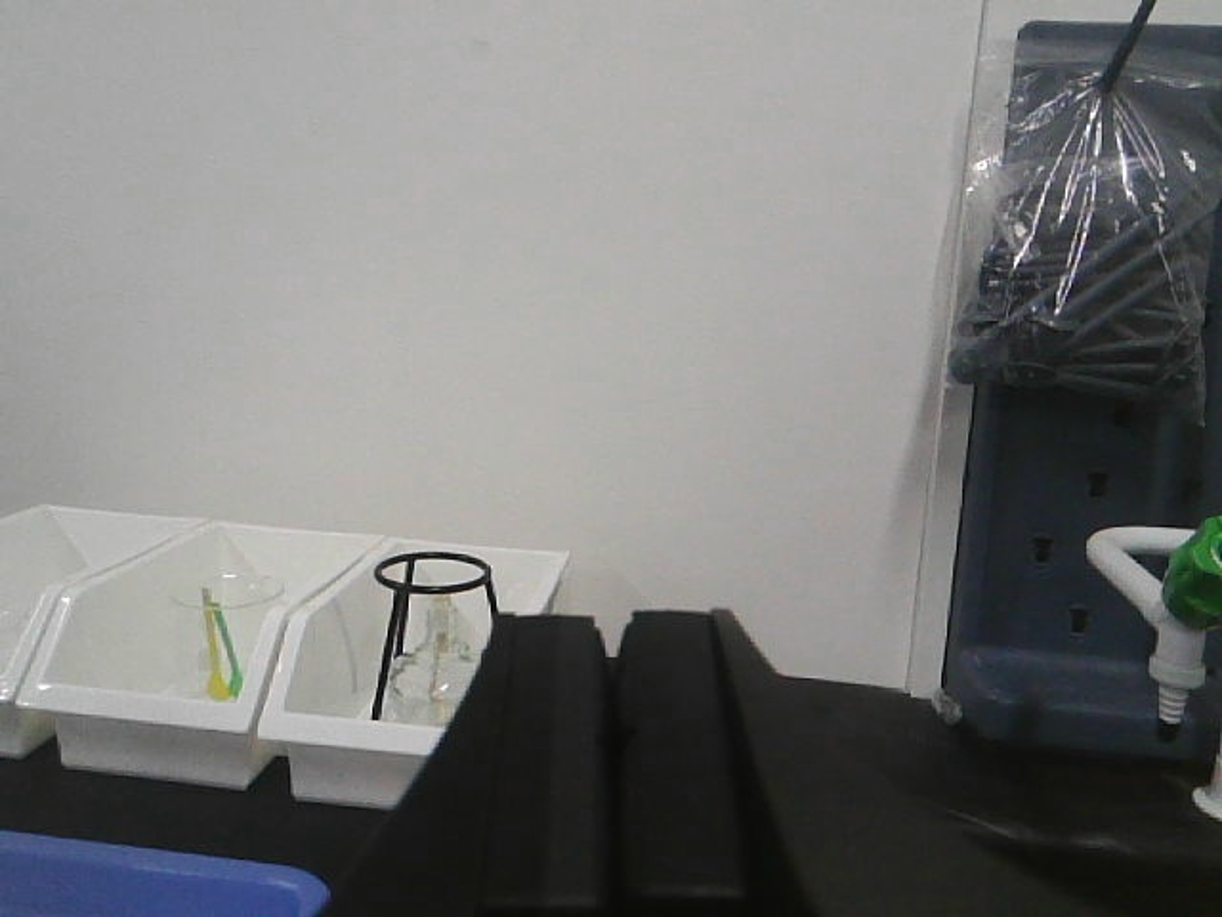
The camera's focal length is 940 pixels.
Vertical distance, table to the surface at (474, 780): 0 mm
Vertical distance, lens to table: 48 mm
